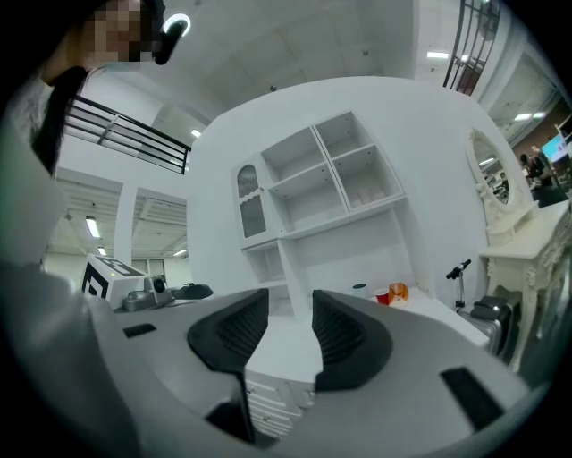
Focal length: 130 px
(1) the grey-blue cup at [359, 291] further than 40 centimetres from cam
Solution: Yes.
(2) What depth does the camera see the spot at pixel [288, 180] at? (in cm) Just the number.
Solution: 78.4
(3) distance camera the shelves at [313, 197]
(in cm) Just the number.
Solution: 94.9
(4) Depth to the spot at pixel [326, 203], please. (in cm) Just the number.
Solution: 90.2
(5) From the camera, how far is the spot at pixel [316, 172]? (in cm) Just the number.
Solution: 76.1
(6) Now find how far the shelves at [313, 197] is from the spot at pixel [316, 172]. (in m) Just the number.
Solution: 0.219
